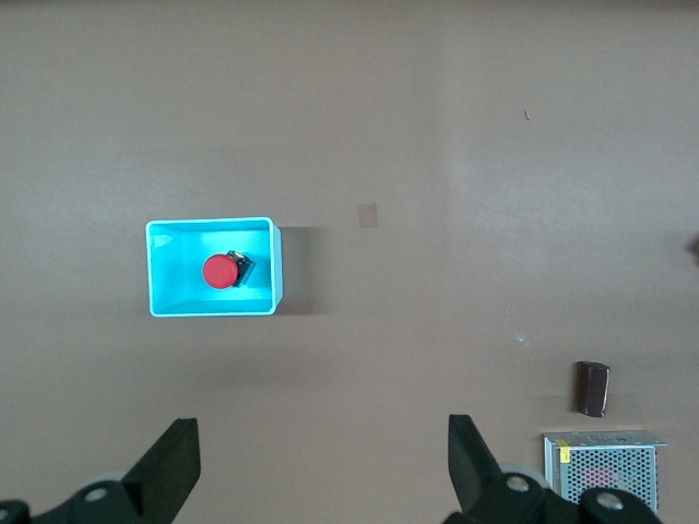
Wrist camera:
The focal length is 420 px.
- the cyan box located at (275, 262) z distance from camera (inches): 18.9
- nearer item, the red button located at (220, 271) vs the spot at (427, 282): red button located at (220, 271)
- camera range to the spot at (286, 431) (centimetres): 54.0
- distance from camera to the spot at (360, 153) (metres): 0.521
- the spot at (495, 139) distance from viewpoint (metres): 0.513
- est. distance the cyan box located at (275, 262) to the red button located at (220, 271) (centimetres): 6.2
